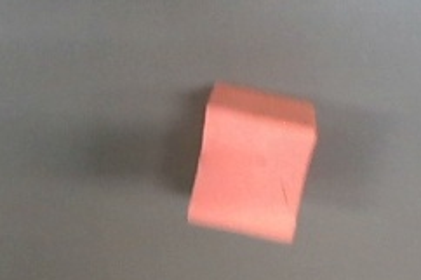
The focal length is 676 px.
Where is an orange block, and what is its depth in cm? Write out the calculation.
Location: (252, 162)
Opposite edges: (199, 151), (306, 174)
Size in the image = sqrt((306 - 199)^2 + (174 - 151)^2) = 109 px
Physical size ≈ 5.8 cm
Distance from the camera = focal length * physical size / size in the image = 676 * 5.8 / 109 = 36.0 cm
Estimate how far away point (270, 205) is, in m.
0.362
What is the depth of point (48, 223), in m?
0.435
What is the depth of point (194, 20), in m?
0.392
